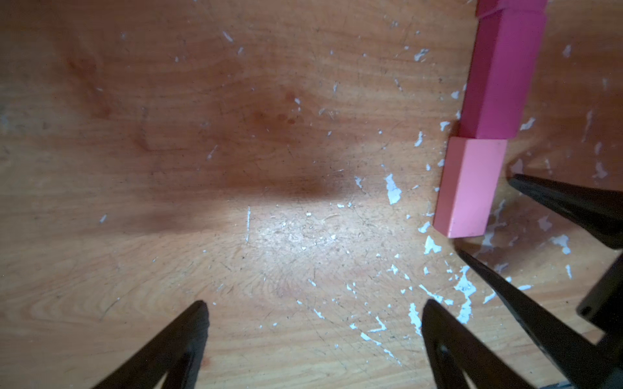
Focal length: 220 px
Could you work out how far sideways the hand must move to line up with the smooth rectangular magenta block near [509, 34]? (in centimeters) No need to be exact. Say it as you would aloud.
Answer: Ten centimetres to the right
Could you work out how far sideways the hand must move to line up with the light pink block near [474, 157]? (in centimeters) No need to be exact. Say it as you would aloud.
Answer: Nine centimetres to the right
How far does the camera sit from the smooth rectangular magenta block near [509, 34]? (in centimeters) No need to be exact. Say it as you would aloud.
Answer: Eleven centimetres
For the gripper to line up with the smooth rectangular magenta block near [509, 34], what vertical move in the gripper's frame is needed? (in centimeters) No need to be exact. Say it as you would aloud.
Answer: Ten centimetres up
